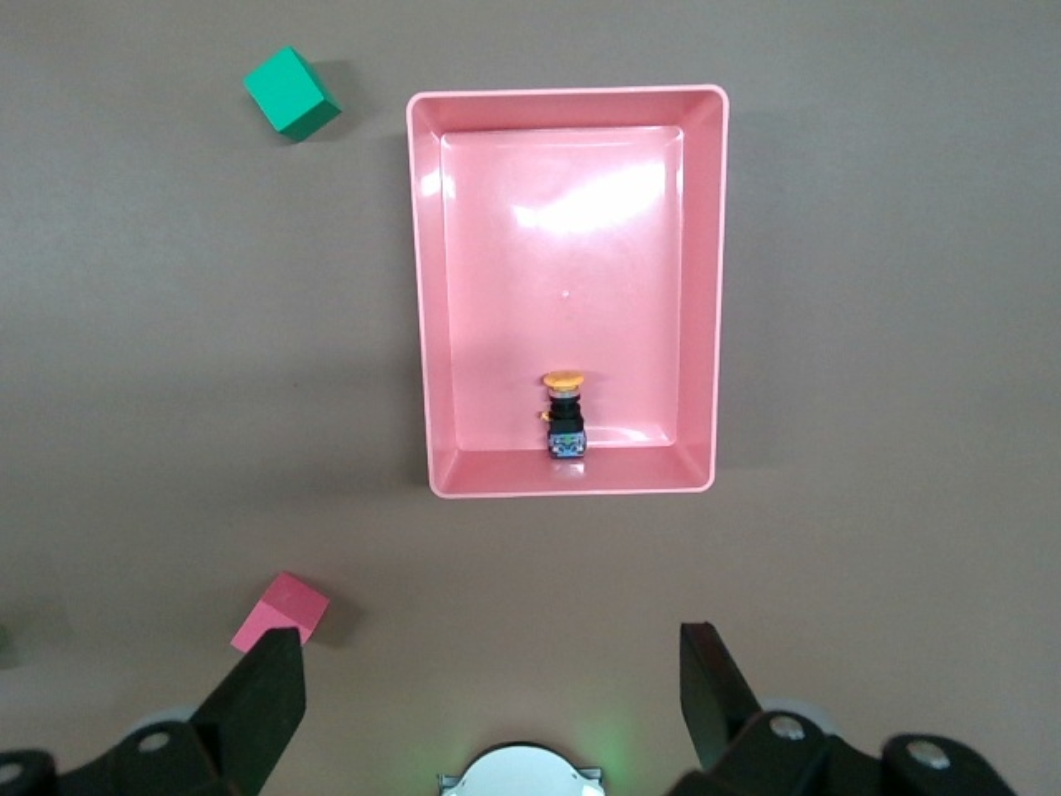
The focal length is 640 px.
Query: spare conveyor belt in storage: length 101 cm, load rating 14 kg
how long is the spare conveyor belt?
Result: 101 cm
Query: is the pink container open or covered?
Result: It's open, with no lid on it.
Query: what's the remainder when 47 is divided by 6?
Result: The remainder is 5.
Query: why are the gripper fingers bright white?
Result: They aren't white, the gripper fingers are black.
Query: The tray near [430, 299]: how wide? In metres, please. A rough figure will do. Answer in JSON.
Result: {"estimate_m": 0.25}
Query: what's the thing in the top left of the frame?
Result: It's a green cube-shaped block.
